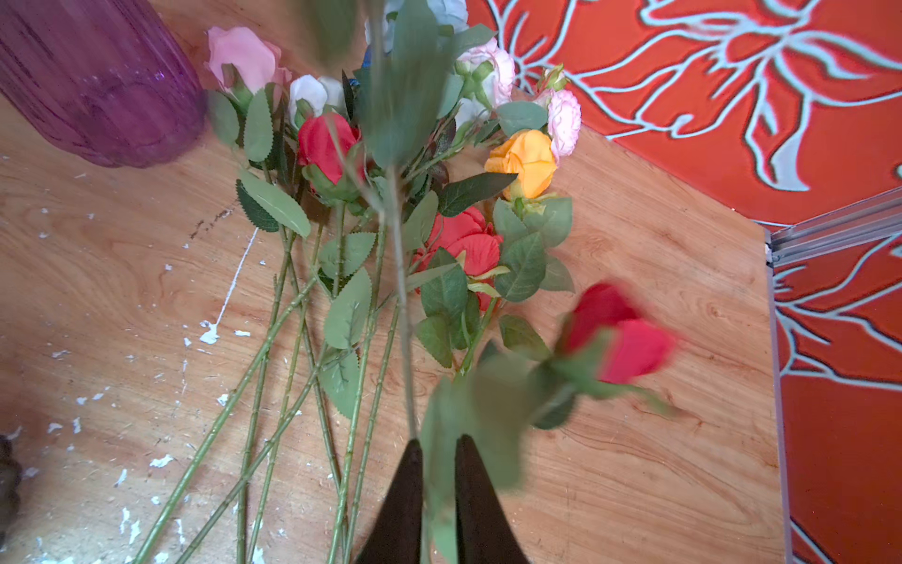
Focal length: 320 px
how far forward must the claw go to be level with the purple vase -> 158 millimetres
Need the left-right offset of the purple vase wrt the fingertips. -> left 201 millimetres
